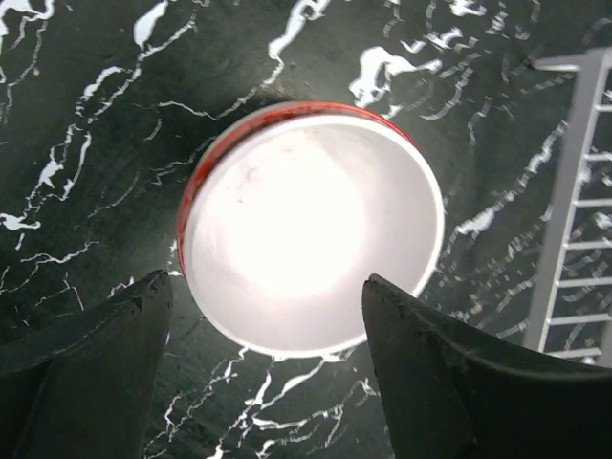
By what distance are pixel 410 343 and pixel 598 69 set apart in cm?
19.8

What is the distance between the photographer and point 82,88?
217mm

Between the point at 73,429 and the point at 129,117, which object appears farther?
the point at 129,117

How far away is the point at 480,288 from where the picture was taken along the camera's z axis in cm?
31.3

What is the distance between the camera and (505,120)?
275 mm

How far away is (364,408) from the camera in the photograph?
1.076 feet

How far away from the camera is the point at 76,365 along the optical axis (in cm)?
7.6

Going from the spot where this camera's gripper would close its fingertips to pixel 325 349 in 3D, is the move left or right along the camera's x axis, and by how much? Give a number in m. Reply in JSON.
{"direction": "right", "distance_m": 0.024}

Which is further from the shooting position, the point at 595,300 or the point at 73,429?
the point at 595,300

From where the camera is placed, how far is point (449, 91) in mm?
261

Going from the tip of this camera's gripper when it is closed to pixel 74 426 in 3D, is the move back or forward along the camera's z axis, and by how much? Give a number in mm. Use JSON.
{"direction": "back", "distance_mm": 73}

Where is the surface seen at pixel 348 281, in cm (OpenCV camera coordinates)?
(2.2, 2.8, 22.6)

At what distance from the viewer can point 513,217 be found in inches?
11.78

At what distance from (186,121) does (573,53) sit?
242mm

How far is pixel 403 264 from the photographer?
0.203 m

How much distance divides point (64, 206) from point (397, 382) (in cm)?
21.4

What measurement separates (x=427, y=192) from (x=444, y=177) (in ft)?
0.360

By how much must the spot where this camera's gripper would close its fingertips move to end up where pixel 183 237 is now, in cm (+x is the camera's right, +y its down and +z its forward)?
(-3.5, -1.6, 1.5)

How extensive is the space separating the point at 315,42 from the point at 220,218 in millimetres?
115

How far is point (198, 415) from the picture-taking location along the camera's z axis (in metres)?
0.300

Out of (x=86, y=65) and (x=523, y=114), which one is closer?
(x=86, y=65)

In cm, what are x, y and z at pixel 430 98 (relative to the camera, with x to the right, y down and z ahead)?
(7.6, -8.0, 26.0)

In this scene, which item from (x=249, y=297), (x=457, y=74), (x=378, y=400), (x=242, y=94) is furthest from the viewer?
(x=378, y=400)

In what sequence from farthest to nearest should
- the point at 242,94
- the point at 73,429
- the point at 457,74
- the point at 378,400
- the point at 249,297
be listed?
1. the point at 378,400
2. the point at 457,74
3. the point at 242,94
4. the point at 249,297
5. the point at 73,429

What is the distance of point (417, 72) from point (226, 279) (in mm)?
167

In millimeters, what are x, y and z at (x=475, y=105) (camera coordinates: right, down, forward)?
(106, -77, 267)

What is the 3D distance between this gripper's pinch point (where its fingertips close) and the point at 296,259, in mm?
85
